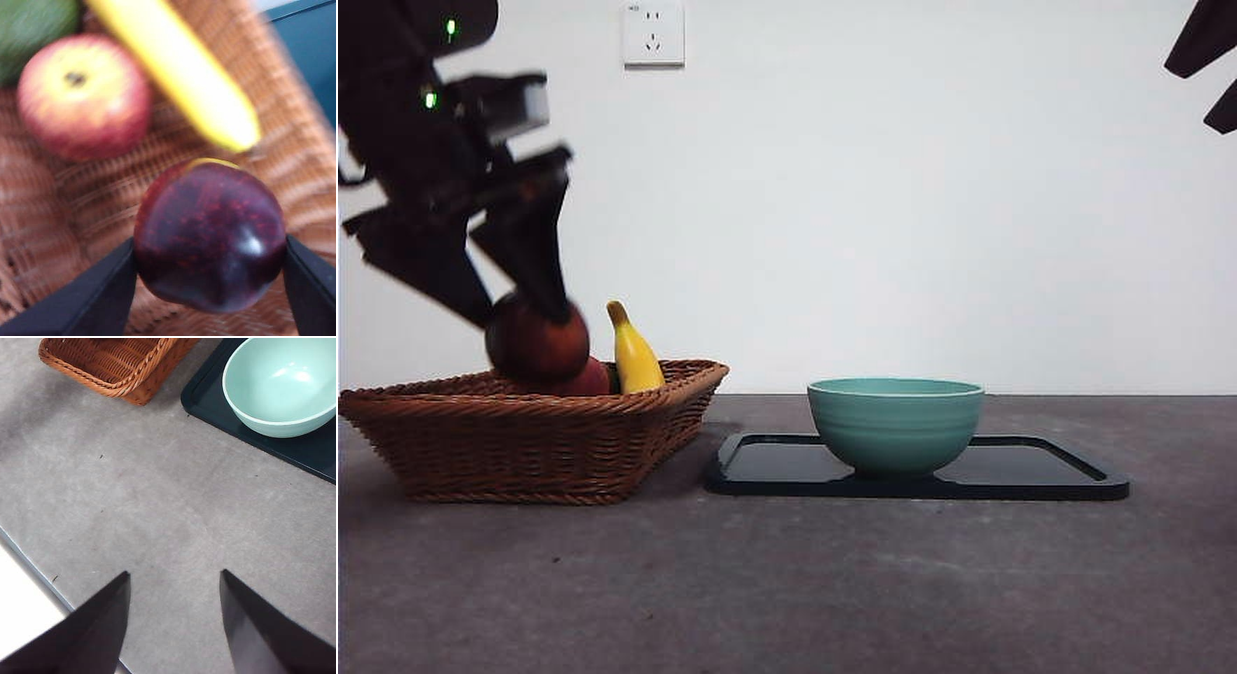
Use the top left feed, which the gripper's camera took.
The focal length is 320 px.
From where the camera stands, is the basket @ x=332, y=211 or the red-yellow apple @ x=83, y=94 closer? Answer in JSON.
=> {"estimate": "red-yellow apple"}
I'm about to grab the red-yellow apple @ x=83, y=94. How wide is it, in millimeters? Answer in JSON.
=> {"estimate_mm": 67}
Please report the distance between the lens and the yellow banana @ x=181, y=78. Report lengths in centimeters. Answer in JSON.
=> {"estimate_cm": 19.9}
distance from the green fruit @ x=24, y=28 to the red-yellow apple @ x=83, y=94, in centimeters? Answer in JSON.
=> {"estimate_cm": 6.5}
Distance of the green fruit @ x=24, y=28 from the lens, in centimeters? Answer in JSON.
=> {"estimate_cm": 18.4}
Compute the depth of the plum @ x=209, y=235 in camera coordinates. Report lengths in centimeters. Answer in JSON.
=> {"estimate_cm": 9.7}
